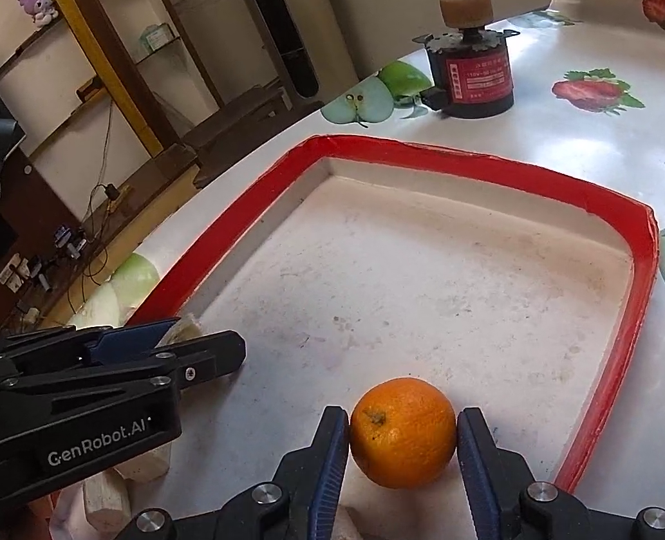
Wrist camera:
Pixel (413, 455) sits 98 mm from the camera.
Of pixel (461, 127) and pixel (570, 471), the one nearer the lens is pixel (570, 471).
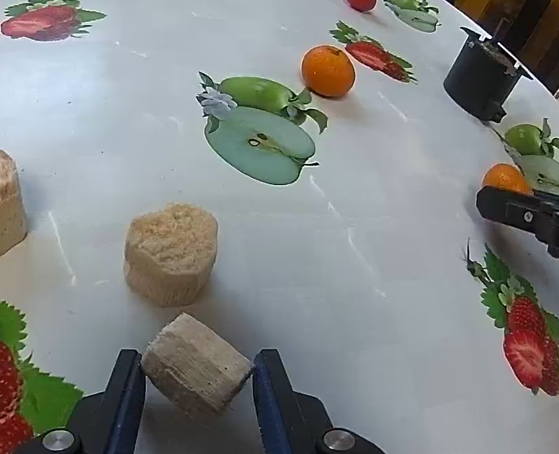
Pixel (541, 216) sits 184 mm from the camera.
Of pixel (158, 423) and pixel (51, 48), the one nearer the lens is pixel (158, 423).
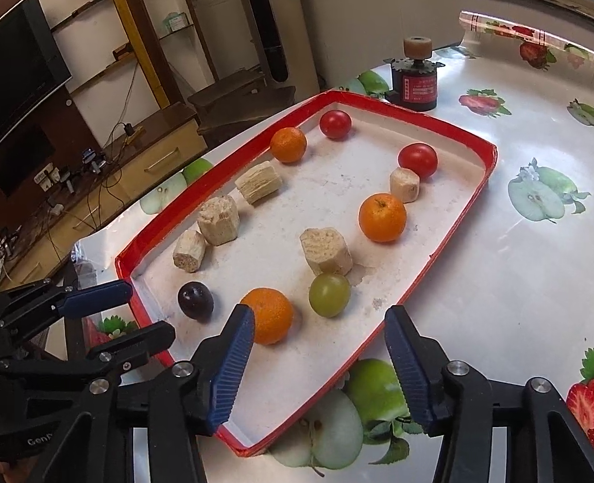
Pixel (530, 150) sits 238 mm from the camera.
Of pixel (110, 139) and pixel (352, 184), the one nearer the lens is pixel (352, 184).
